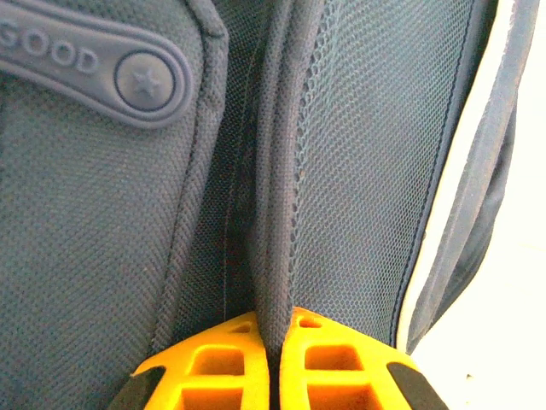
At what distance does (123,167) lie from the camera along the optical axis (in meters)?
0.07

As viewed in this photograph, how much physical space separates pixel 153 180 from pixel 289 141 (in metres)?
0.03

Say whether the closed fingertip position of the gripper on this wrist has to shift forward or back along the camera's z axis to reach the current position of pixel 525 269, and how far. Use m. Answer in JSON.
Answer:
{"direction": "forward", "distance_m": 0.436}

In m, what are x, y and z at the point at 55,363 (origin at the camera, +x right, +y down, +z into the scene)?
(-0.043, 0.033, 0.067)

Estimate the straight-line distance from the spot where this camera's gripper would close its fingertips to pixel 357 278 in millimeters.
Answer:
34

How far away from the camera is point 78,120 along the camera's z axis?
6.1 centimetres

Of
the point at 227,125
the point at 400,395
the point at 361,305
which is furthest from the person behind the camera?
the point at 361,305

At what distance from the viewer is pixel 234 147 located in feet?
0.26

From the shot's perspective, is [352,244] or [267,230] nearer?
[267,230]

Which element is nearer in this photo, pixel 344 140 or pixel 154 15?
pixel 154 15

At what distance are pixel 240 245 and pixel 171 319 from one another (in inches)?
0.94

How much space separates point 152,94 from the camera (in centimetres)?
6.2

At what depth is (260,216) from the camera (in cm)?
7.1

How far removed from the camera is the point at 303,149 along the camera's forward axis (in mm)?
71

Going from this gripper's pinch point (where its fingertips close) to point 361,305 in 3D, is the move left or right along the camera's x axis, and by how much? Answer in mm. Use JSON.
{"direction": "right", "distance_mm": 31}

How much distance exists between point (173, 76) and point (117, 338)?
2.18 inches

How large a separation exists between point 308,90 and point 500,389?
699 millimetres

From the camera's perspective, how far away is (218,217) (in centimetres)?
8.3

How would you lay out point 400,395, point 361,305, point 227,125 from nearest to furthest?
1. point 400,395
2. point 227,125
3. point 361,305

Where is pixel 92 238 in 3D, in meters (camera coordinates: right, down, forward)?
(-0.035, 0.007, 0.066)

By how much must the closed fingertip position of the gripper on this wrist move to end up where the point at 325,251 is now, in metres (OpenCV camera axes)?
(0.016, -0.020, 0.004)

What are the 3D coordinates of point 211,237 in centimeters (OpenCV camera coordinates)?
(-1.5, 0.9, 8.4)

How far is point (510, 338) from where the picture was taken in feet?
1.77

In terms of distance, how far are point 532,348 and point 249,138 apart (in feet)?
2.16

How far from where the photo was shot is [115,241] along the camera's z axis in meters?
0.07
